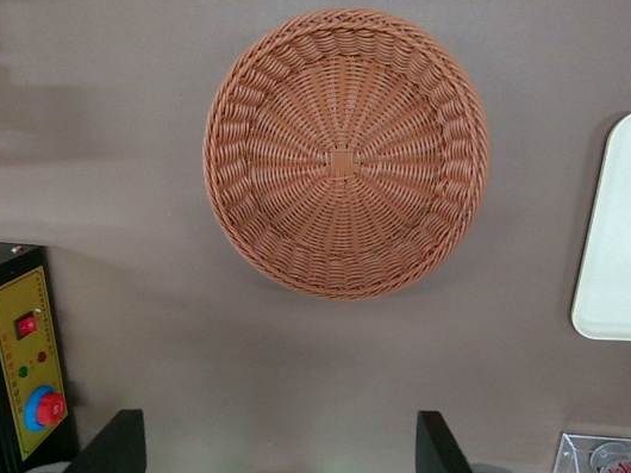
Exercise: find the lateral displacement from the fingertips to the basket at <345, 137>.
right: 44 mm
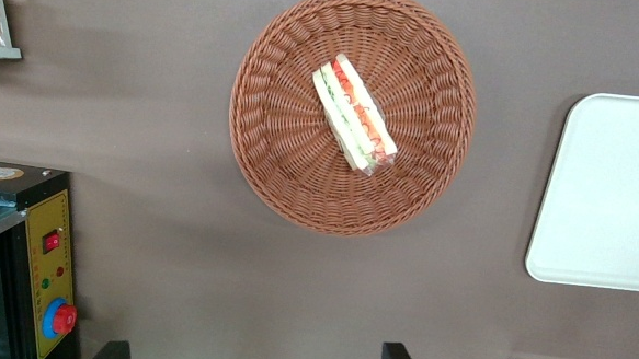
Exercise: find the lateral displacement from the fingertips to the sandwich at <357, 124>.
right: 86 mm
